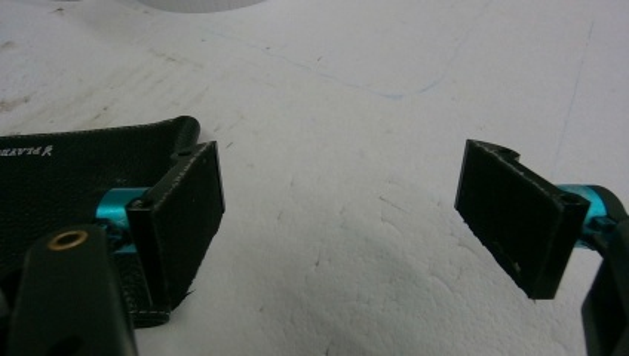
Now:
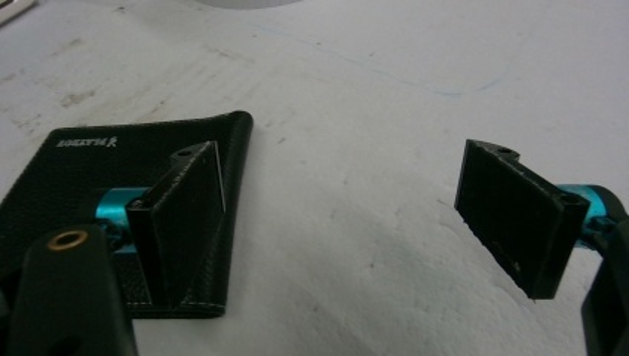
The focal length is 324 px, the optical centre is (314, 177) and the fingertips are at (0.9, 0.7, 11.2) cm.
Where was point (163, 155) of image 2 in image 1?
[105, 162]
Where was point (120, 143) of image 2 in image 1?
[56, 151]
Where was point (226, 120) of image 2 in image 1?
[171, 126]
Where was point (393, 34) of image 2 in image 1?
[340, 39]
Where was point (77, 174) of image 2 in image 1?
[7, 185]
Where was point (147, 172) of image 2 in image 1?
[86, 181]
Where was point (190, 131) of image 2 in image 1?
[134, 137]
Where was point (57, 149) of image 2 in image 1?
out of view
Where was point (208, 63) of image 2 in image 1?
[154, 67]
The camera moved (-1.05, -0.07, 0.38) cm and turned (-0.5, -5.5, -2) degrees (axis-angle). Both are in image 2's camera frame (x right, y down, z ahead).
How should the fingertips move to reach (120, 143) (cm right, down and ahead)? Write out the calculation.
Same point in image 1: (56, 151)
Lens distortion: small
Corrected for the turn = (56, 151) rotated by (0.5, 5.5, 2) degrees = (104, 142)
Parallax in x = 104 - 120 = -16 px
Pixels from centre = 104 - 314 = -210 px
Depth = (focal length × move right - pixels from centre × move ahead) / parallax = (324 × (-1.05) - (-210) × 0.38) / (-16) = (-340.2 - (-79.8)) / (-16) = -260.4 / (-16) = 16.3 cm
Right of the camera = (x - centre x) × depth / focal length = (120 - 314) × 16.3 / 324 = -9.8 cm
Down from the camera = (y - centre y) × depth / focal length = (143 - 177) × 16.3 / 324 = -1.7 cm
Offset = (right, down, depth) - fingertips = (-9.8, -1.7, 16.3) - (0.9, 0.7, 11.2) = (-10.7, -2.4, 5.1) cm
Between the fingers? no
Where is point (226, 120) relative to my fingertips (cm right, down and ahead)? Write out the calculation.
Same point in image 1: (171, 126)
Lens distortion: small
Corrected for the turn = (171, 126) rotated by (0.5, 5.5, 2) degrees = (208, 121)
Parallax in x = 208 - 226 = -18 px
Pixels from centre = 208 - 314 = -106 px
Depth = (focal length × move right - pixels from centre × move ahead) / parallax = (324 × (-1.05) - (-106) × 0.38) / (-18) = (-340.2 - (-40.28)) / (-18) = -299.92 / (-18) = 16.7 cm
Right of the camera = (x - centre x) × depth / focal length = (226 - 314) × 16.7 / 324 = -4.5 cm
Down from the camera = (y - centre y) × depth / focal length = (120 - 177) × 16.7 / 324 = -2.9 cm
Offset = (right, down, depth) - fingertips = (-4.5, -2.9, 16.7) - (0.9, 0.7, 11.2) = (-5.4, -3.6, 5.5) cm
Between the fingers? no
